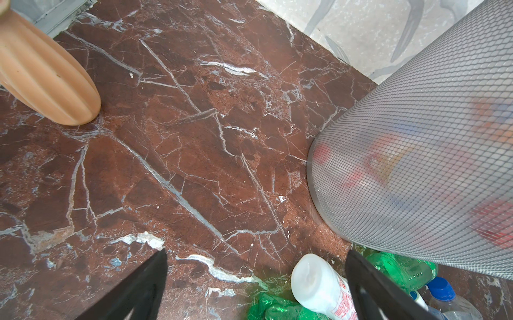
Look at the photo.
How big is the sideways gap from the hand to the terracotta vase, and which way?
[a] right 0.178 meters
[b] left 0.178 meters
[b] left 0.178 meters
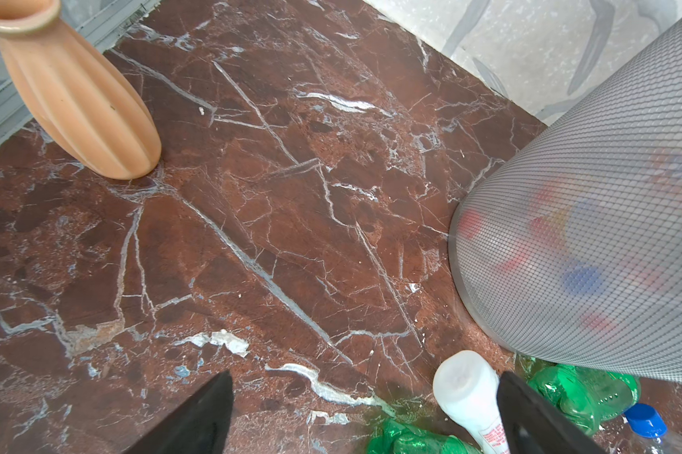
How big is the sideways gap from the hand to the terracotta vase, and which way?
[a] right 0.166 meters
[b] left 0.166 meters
[b] left 0.166 meters
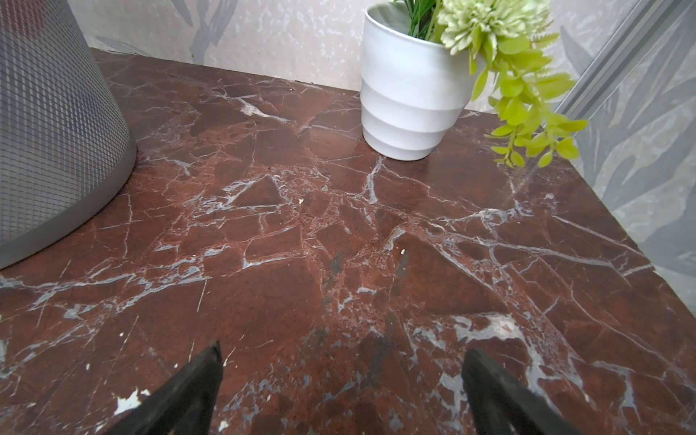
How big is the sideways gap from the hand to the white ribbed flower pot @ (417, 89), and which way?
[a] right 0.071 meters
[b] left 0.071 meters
[a] right 0.071 meters
